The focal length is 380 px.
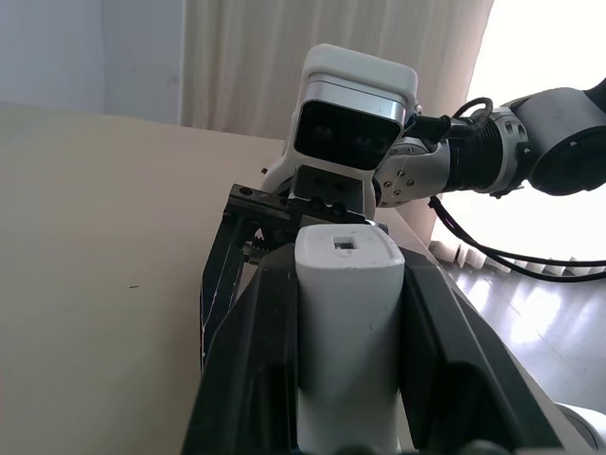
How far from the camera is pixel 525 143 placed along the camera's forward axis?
26.6 centimetres

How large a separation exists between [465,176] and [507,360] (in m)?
0.25

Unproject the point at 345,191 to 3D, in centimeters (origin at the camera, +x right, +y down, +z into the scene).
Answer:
(1.9, -1.7, 17.1)

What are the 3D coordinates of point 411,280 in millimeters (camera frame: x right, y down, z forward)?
(21, 10, 74)

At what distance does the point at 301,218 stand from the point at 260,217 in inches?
0.73

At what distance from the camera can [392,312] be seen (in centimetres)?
7.2

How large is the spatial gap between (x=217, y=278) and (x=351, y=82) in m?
0.09

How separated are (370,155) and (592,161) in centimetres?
19.7

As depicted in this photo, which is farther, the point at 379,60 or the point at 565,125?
the point at 565,125

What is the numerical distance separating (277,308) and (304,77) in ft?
0.35

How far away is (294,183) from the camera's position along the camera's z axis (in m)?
0.17

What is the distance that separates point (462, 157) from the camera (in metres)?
0.28

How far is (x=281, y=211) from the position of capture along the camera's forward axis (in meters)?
0.17

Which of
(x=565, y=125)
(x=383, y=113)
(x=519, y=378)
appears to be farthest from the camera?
(x=565, y=125)

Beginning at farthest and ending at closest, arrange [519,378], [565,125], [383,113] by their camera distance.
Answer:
1. [565,125]
2. [383,113]
3. [519,378]

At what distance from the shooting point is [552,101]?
26.4cm

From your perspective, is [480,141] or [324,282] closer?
[324,282]

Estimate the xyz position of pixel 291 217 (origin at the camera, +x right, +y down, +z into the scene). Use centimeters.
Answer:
(-0.6, -0.5, 16.5)

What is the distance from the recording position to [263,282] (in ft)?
0.24

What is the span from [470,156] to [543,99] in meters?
0.07

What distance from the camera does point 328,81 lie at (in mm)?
137

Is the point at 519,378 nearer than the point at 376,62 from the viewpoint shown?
Yes

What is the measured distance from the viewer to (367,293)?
2.78 inches
